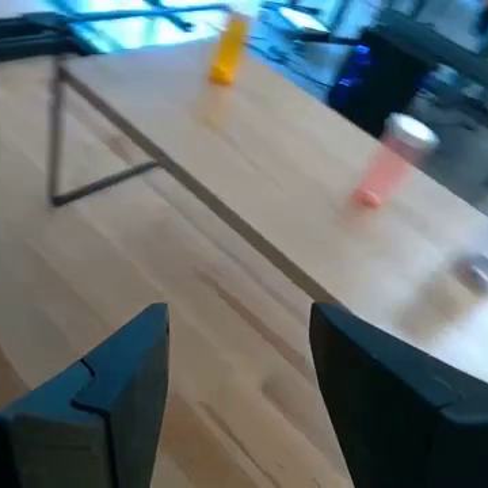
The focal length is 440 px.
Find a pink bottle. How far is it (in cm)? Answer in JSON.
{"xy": [408, 140], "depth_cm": 27.5}
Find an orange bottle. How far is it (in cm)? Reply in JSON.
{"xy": [233, 35], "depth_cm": 35.1}
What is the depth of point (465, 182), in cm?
260.0
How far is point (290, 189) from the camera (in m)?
0.305
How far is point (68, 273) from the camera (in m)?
0.385
